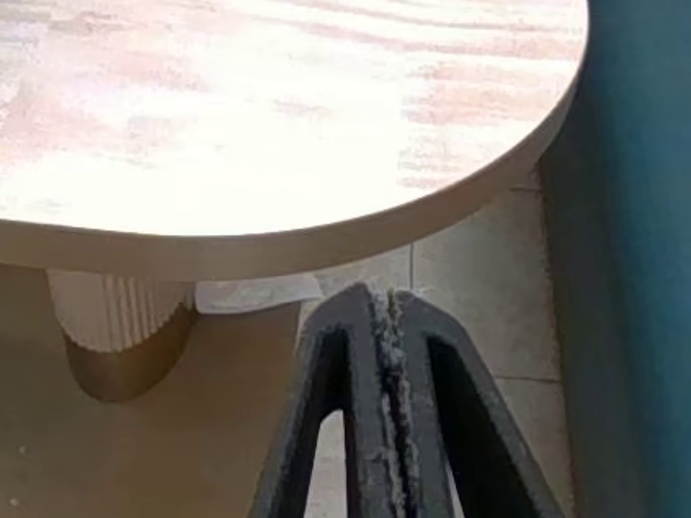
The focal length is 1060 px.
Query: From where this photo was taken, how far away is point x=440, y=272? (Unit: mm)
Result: Estimated at 1341 mm.
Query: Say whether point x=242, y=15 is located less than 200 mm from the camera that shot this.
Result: No
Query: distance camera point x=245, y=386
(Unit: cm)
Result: It's about 116.5 cm away.
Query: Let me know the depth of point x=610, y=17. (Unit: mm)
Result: It's 930 mm away.
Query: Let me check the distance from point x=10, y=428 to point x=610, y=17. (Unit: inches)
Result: Roughly 28.7 in in a straight line.
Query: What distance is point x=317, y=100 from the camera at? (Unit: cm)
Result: Approximately 36.1 cm.
